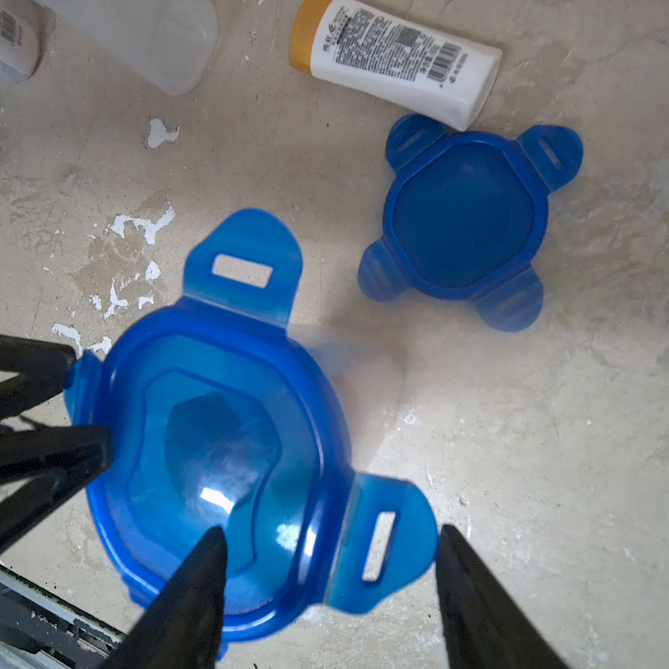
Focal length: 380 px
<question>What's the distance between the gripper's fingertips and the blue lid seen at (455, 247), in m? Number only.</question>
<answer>0.165</answer>
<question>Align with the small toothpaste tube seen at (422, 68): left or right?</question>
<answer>right</answer>
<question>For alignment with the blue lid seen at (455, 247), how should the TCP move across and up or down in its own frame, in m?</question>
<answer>0.069 right and 0.034 up</answer>
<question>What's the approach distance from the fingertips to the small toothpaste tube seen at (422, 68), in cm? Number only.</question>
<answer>16.9</answer>
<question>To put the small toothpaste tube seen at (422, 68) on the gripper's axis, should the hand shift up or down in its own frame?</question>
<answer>up</answer>
